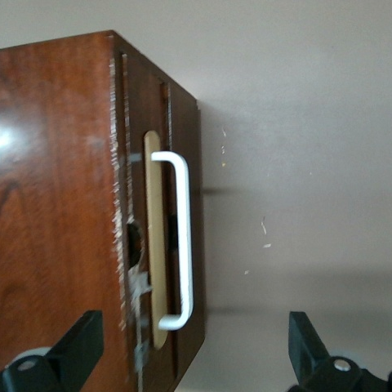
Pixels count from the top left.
The range from the camera to the handle at pixel <185, 237> is 11.3 inches.
The left-right offset of the handle at pixel <185, 237> with respect to the end effector is 0.7 inches left.
To face the handle at pixel <185, 237> head-on, the arm should shift in its camera frame up.
